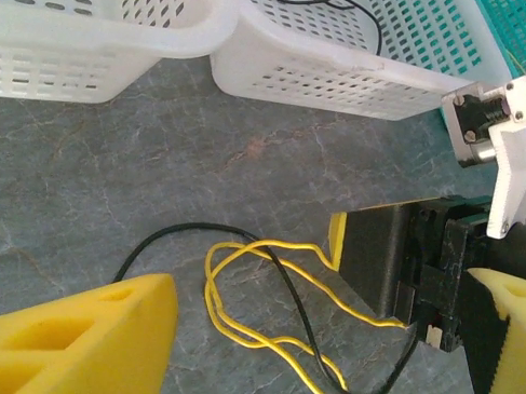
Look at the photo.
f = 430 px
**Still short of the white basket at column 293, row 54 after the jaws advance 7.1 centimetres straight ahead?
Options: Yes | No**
Yes

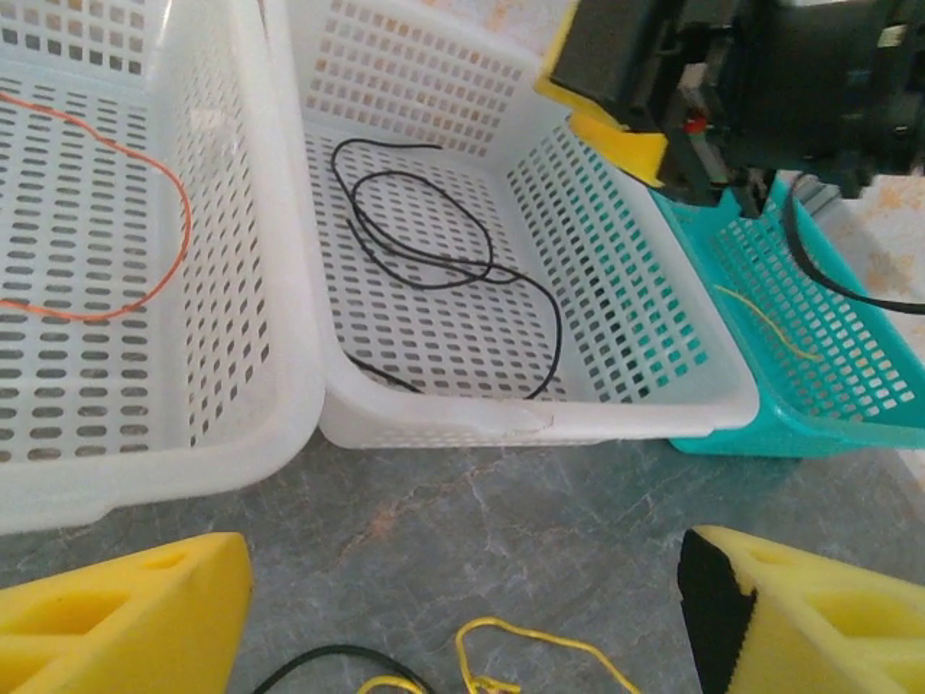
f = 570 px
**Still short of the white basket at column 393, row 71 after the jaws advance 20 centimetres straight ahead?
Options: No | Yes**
Yes

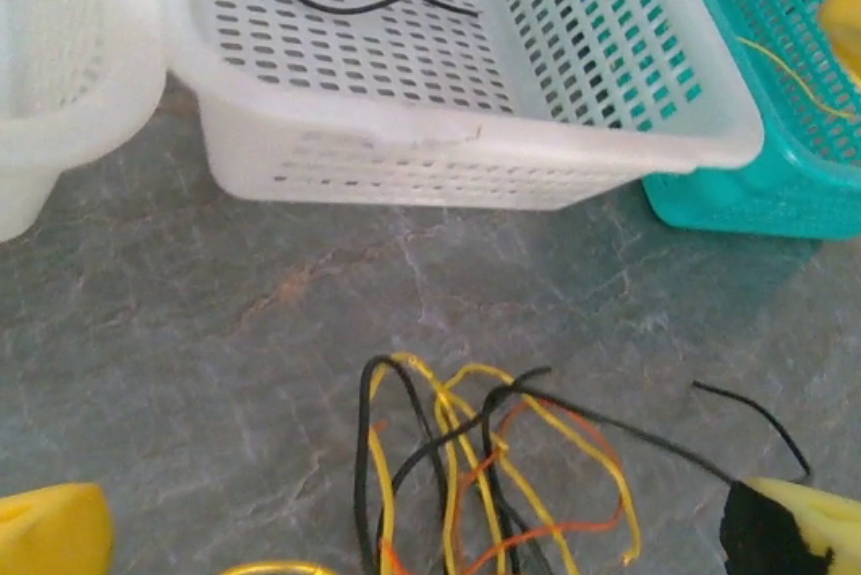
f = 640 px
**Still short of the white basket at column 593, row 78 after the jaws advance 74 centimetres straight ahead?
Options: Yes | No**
No

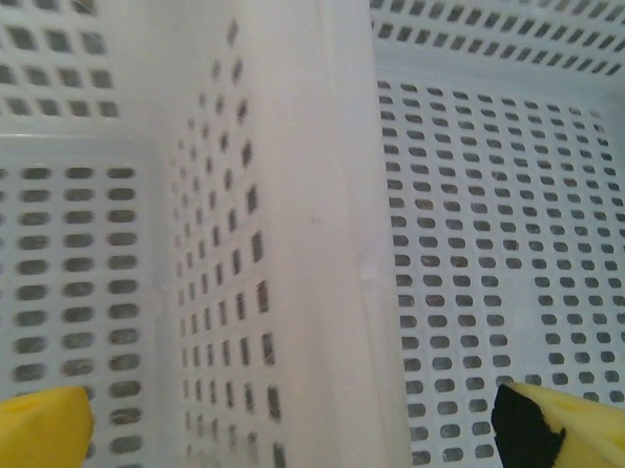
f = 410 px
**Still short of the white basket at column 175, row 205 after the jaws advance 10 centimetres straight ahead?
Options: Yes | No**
No

